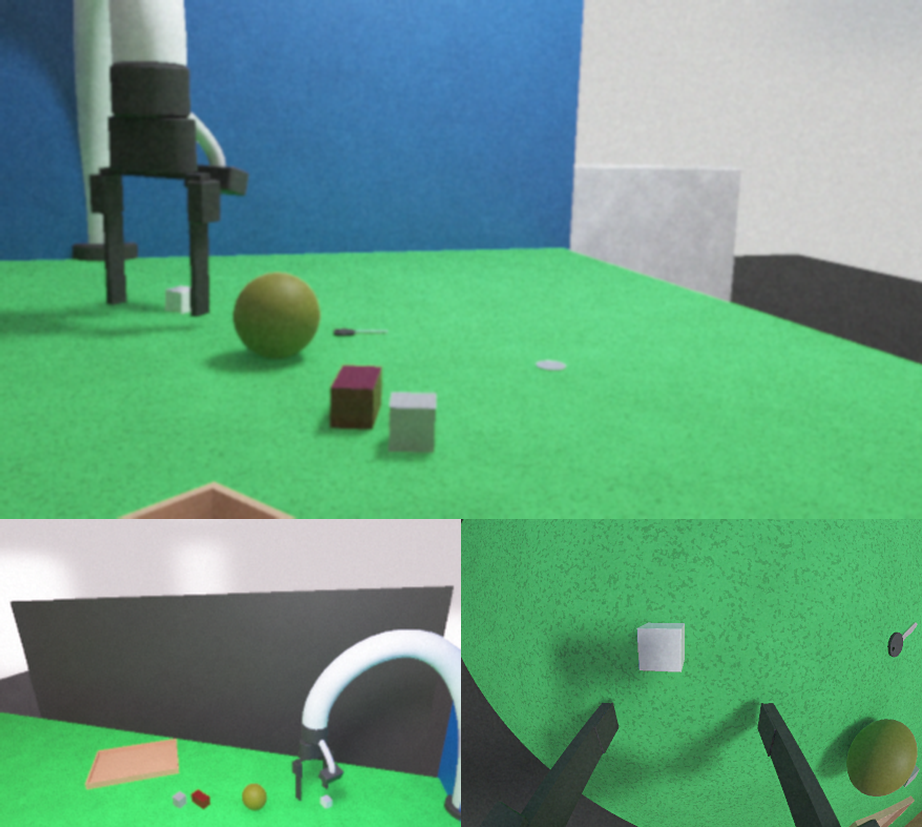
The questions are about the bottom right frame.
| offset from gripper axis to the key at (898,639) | 16.7cm right / 4.9cm up. |
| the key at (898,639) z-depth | 10.7cm. |
